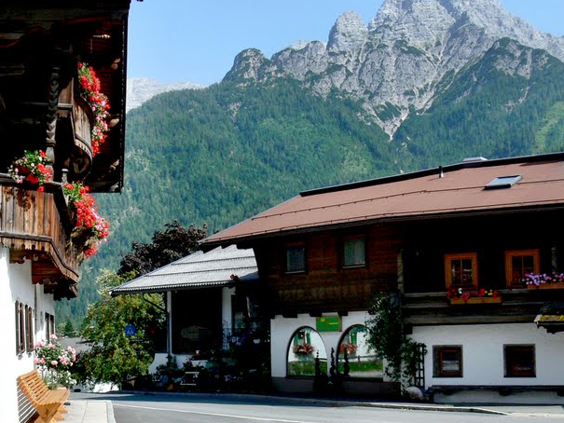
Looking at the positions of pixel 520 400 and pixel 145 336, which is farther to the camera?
pixel 145 336

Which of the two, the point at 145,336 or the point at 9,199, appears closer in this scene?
the point at 9,199

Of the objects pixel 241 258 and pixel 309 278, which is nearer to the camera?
pixel 309 278

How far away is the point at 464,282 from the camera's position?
3197 centimetres

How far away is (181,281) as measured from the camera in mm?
43325

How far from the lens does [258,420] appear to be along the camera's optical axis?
2147cm

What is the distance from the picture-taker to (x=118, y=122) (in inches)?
1015

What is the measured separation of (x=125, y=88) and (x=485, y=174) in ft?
53.8

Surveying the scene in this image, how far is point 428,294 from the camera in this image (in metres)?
32.0

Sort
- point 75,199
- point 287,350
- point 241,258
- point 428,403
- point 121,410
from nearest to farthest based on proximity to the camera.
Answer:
point 75,199
point 121,410
point 428,403
point 287,350
point 241,258

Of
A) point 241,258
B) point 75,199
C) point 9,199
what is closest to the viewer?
point 9,199

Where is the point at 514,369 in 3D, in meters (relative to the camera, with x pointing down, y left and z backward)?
(4.72, -6.91, -31.21)

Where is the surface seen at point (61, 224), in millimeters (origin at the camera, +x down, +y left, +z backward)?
(238, 4186, -19426)

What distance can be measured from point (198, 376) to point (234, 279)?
4157 mm

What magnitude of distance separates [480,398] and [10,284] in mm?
18654

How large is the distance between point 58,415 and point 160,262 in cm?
4757

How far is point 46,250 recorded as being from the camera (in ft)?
54.2

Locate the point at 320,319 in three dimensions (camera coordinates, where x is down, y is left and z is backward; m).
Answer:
(3.65, -1.29, -35.09)

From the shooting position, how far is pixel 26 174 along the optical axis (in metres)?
16.4

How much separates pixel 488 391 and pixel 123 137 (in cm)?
1332

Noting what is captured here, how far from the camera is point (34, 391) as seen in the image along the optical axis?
1825 cm

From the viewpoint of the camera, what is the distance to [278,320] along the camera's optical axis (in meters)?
36.7

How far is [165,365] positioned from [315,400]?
12814mm
